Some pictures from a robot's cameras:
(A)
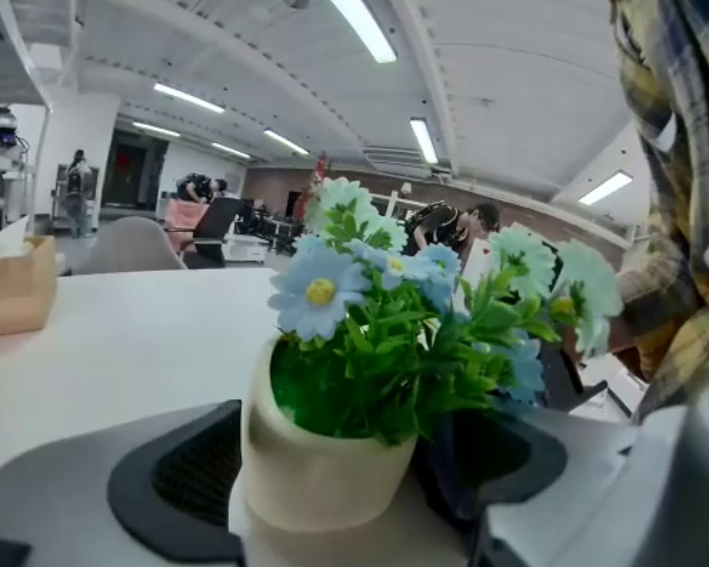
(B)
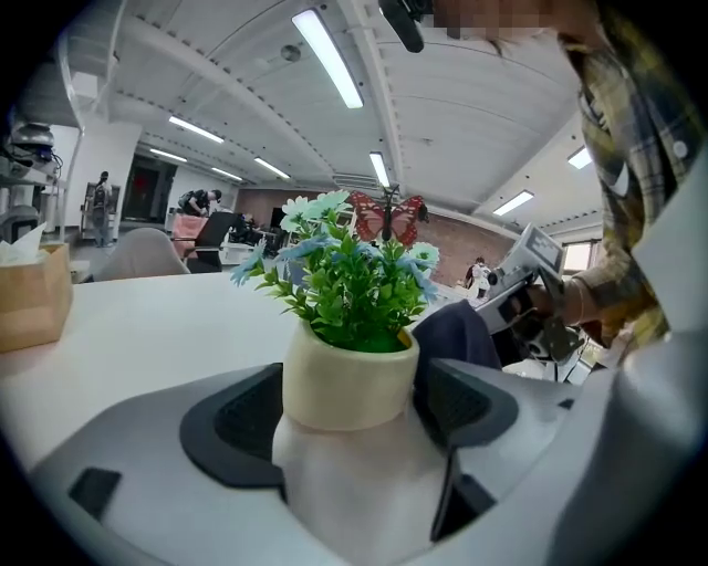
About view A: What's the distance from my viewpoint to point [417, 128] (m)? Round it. 2.4
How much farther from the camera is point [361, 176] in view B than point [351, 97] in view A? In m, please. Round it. 1.2
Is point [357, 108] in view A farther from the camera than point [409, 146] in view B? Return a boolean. True
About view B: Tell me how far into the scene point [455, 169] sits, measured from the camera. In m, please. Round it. 2.5
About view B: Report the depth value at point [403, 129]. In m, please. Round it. 2.0
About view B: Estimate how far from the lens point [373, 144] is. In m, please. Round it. 2.5
